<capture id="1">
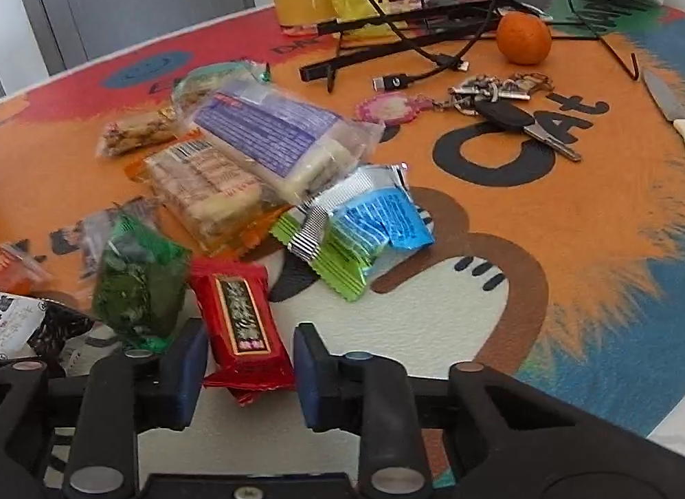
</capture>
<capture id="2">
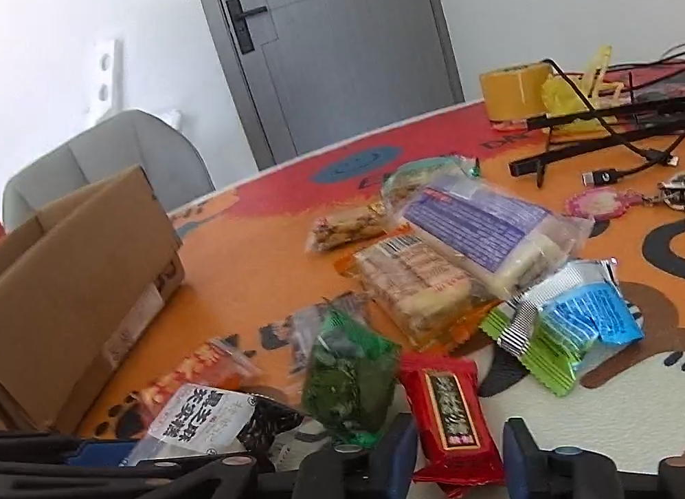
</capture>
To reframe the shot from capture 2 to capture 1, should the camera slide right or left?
right
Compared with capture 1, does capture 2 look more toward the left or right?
left
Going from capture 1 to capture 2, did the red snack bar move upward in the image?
no
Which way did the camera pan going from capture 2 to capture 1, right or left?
right
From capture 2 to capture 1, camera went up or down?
down
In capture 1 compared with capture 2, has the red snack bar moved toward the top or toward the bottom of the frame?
toward the top
